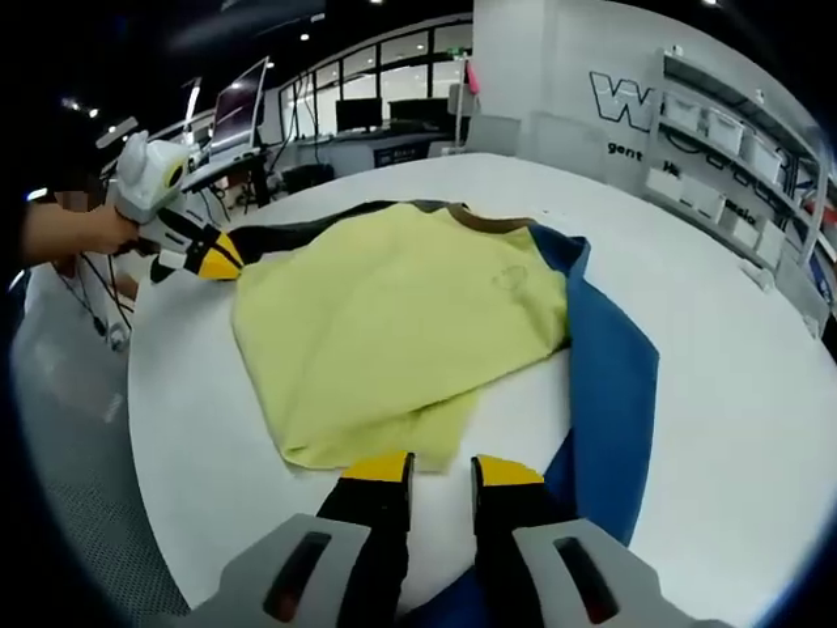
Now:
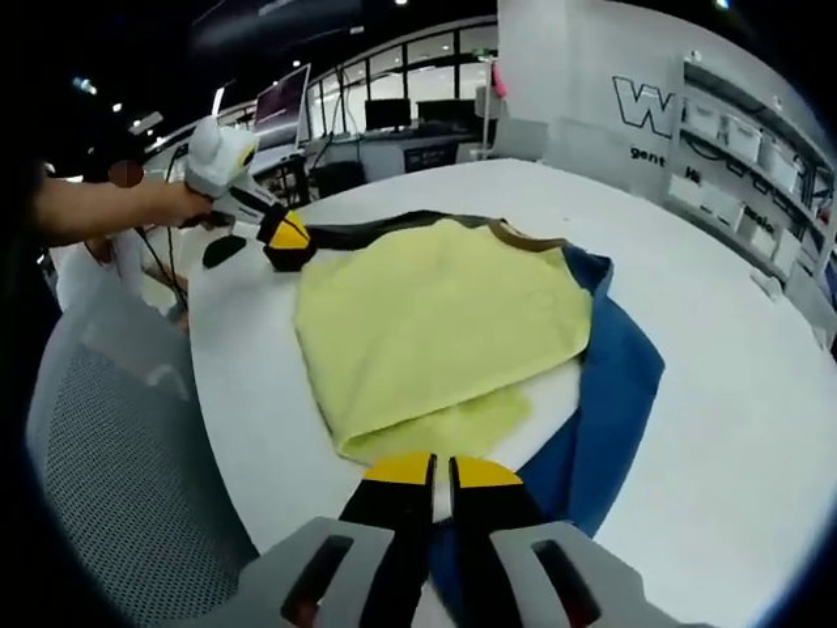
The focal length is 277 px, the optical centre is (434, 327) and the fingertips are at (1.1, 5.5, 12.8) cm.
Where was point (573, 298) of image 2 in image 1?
[544, 283]
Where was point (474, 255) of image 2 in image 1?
[430, 240]
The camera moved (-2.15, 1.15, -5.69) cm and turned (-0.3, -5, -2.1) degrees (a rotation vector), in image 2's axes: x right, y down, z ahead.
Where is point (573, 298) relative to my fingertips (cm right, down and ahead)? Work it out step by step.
Match in image 1: (544, 283)
Lens distortion: too large to triangulate
Depth by eye ≈ 25.4 cm
Right of the camera ≈ 14.0 cm
Down from the camera ≈ -2.9 cm
From the fingertips = (right, down, depth) - fingertips = (14.0, -2.9, 25.4) - (1.1, 5.5, 12.8) = (12.9, -8.4, 12.6) cm
Would closing now pinch that exact spot? no
